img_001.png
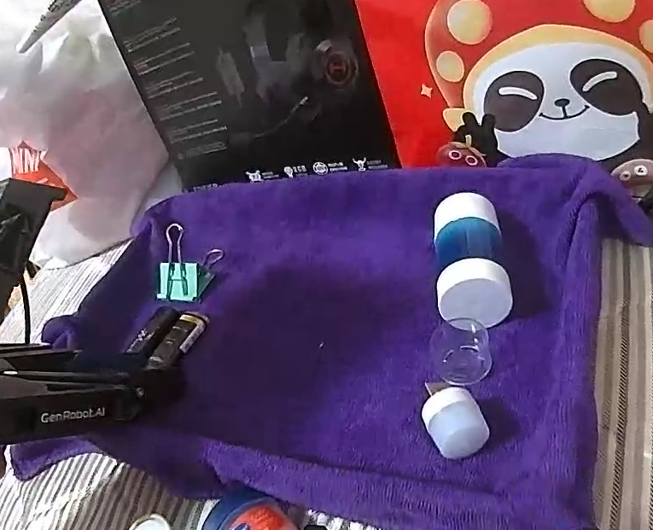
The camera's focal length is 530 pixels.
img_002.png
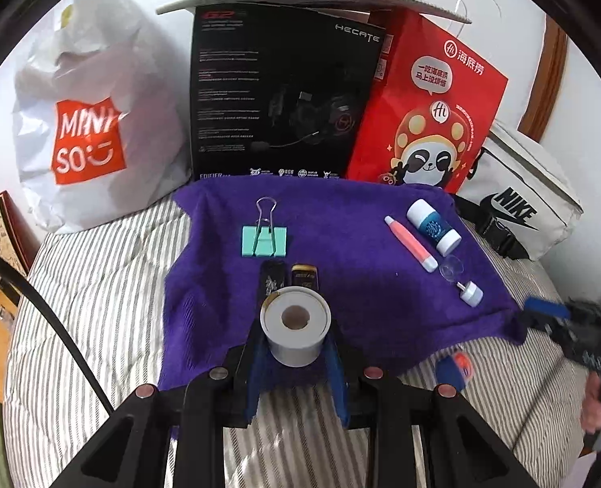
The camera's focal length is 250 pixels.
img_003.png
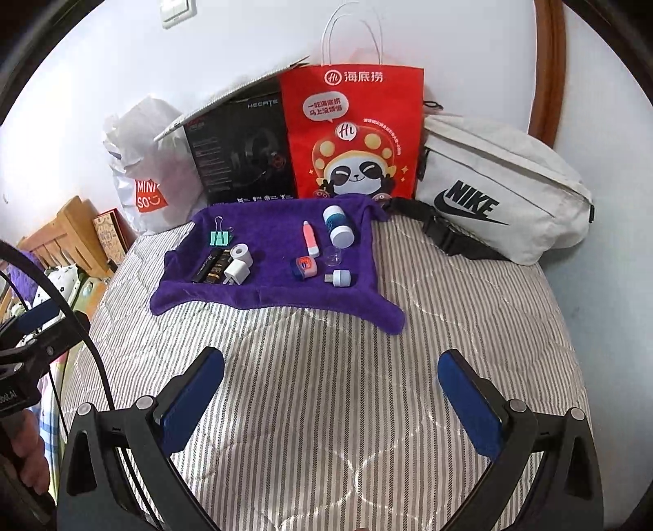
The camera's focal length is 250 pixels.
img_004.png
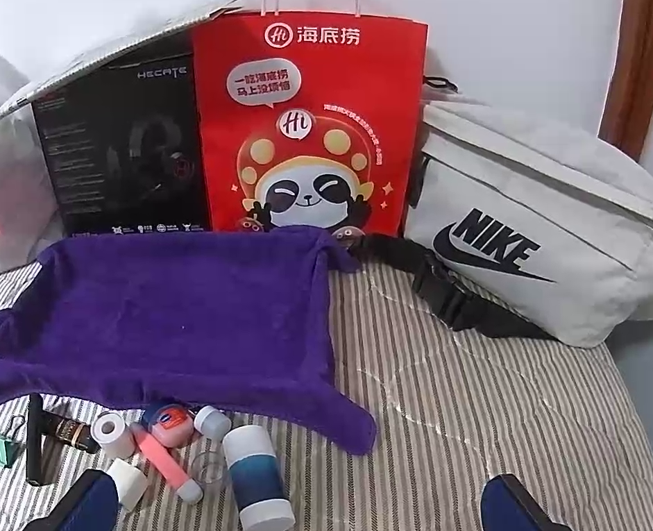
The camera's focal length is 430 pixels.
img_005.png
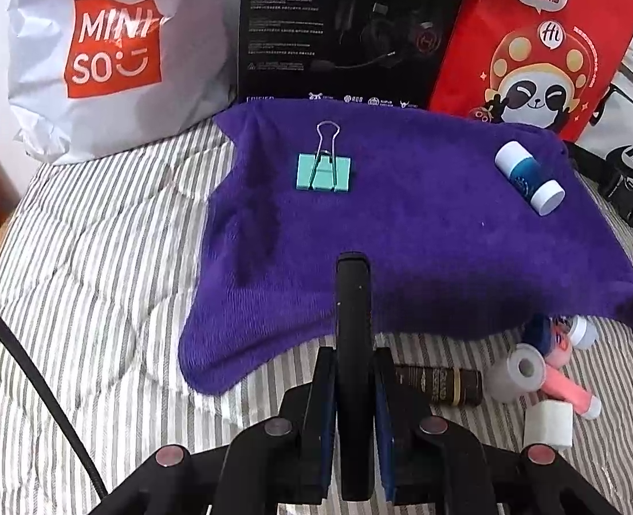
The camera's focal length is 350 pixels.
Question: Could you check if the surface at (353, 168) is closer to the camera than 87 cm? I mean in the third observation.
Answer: yes

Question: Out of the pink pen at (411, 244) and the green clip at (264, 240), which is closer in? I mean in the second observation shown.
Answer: the green clip

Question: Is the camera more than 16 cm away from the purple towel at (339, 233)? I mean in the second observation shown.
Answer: yes

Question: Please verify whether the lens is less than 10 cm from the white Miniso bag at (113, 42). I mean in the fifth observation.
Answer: no

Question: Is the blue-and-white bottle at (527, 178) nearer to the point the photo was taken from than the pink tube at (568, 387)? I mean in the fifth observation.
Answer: no

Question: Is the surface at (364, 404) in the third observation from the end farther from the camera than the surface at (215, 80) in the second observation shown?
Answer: yes

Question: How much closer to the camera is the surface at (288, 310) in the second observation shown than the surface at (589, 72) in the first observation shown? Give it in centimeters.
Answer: 15.8 cm

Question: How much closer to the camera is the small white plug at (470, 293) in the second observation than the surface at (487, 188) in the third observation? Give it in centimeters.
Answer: 10.4 cm

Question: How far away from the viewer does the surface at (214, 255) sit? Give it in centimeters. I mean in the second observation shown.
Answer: roughly 20.7 cm

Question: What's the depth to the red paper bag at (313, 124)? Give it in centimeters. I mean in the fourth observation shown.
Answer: roughly 43.4 cm

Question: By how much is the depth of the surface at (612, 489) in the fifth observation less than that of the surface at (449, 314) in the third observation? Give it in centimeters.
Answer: 17.3 cm

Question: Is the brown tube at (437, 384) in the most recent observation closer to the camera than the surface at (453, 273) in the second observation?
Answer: yes

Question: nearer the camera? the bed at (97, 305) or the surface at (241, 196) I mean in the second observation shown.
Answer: the bed at (97, 305)

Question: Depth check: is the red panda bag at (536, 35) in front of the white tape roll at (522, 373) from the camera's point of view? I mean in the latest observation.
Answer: no

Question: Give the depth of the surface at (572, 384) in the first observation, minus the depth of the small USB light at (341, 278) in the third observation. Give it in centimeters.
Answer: -16.0 cm

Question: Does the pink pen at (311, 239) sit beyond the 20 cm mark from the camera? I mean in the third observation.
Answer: yes

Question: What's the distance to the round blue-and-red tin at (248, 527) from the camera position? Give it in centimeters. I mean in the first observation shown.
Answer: roughly 19.6 cm

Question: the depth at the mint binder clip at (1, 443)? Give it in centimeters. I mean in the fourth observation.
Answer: roughly 26.2 cm

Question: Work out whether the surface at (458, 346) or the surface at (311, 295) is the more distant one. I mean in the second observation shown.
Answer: the surface at (458, 346)

